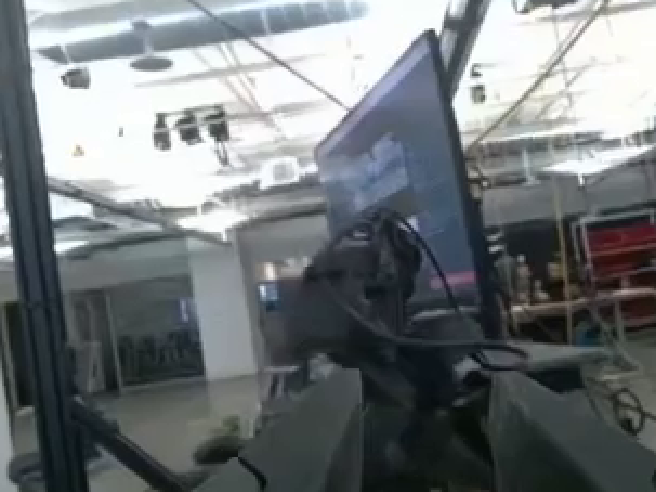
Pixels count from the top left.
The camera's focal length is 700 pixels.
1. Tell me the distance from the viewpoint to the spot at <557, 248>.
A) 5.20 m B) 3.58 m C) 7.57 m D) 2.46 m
A)
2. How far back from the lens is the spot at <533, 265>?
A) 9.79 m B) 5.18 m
B)
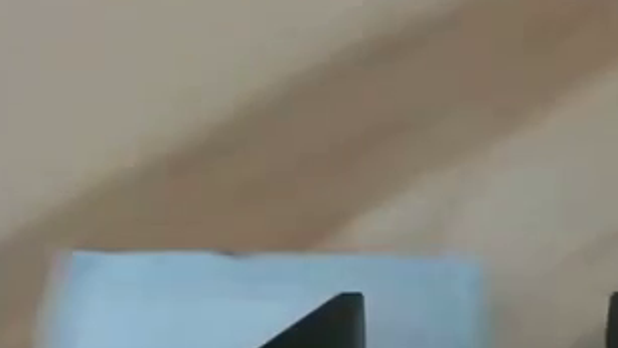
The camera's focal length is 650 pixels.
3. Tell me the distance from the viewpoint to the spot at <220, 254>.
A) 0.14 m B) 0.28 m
A)
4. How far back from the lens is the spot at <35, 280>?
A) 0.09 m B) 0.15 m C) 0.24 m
B)
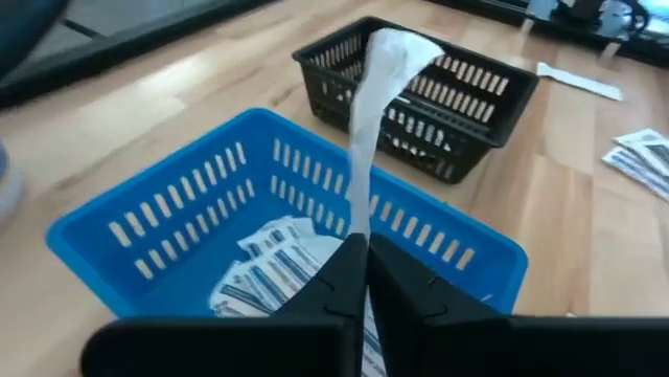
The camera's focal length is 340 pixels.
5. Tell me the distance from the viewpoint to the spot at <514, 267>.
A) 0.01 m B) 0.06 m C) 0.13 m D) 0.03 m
C)
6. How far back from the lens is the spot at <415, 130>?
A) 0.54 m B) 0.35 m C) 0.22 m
C)
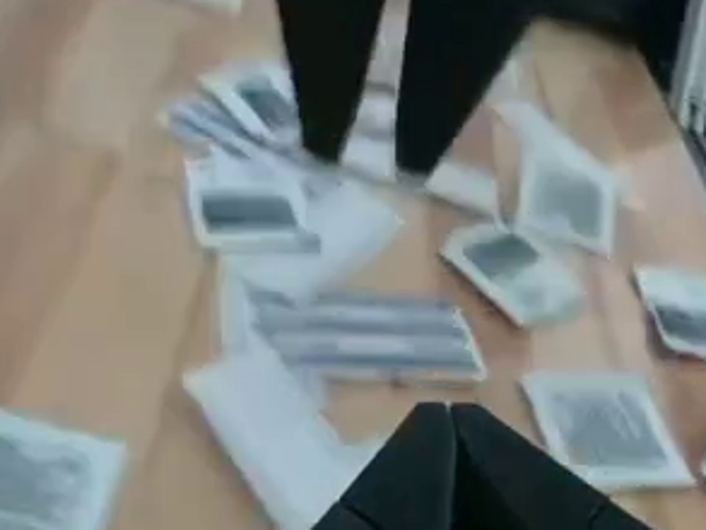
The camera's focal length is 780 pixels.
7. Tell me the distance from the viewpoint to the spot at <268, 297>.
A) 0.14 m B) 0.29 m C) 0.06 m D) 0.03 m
B)
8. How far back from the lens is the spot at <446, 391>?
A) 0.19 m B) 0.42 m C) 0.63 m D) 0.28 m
D)
